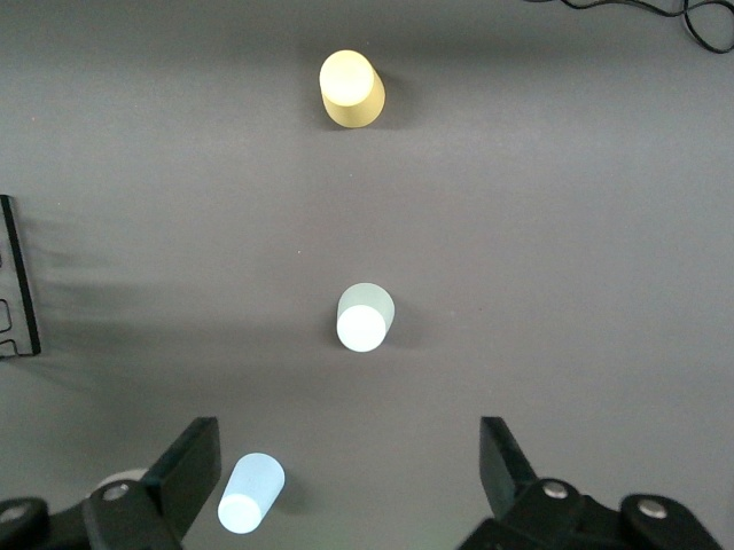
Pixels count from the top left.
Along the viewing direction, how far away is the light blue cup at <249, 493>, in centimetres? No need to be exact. I'd estimate 57 centimetres.
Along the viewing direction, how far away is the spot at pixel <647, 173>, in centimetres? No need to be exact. I'd estimate 54 centimetres.
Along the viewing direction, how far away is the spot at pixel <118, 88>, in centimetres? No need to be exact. I'd estimate 56 centimetres.
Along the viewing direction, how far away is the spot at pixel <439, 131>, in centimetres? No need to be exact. I'd estimate 55 centimetres.
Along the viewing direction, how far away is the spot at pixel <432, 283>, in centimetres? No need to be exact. I'd estimate 58 centimetres.
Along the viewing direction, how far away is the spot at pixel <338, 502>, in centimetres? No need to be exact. I'd estimate 65 centimetres.
